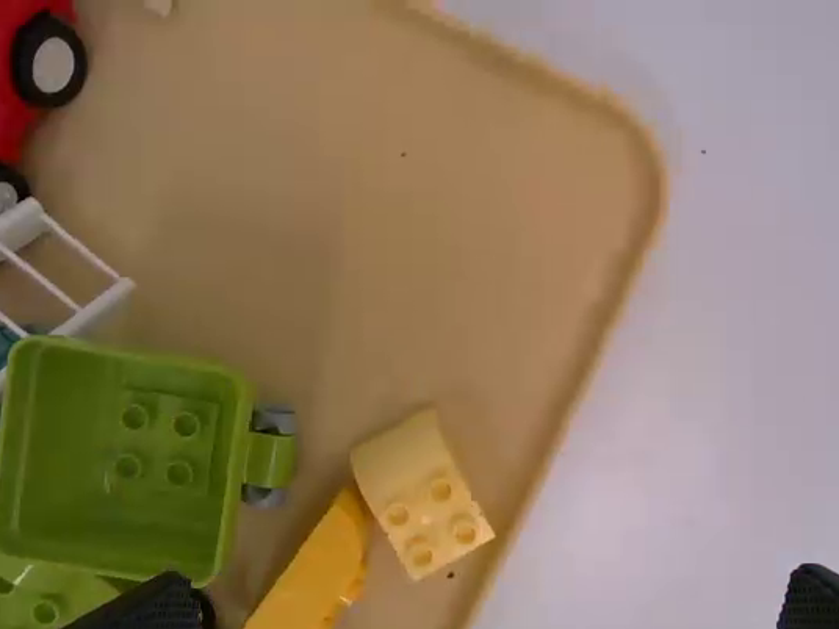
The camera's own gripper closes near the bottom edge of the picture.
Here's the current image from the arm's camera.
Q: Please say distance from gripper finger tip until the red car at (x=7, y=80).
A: 21.1 cm
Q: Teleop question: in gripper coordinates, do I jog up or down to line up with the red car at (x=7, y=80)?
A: up
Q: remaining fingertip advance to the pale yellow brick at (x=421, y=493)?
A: 9.6 cm
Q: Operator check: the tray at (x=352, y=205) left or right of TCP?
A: left
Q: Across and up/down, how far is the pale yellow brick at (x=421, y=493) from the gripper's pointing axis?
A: 2.3 cm to the left; 5.0 cm down
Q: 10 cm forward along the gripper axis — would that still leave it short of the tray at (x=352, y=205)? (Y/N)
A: Y
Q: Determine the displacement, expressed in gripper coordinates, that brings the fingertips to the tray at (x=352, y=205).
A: 4.8 cm to the left; 3.4 cm up; 14.8 cm forward
